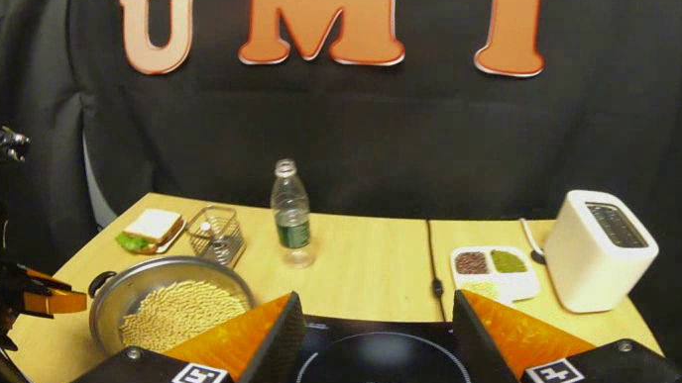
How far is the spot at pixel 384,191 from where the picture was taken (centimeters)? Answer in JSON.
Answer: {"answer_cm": 80.1}
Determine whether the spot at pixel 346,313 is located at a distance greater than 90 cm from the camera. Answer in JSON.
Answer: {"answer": false}
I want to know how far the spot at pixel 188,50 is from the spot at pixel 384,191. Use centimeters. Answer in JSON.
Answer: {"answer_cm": 62.6}
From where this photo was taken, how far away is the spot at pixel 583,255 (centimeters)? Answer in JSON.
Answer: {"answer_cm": 39.2}
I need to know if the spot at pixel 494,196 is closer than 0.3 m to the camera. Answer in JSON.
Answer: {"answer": false}
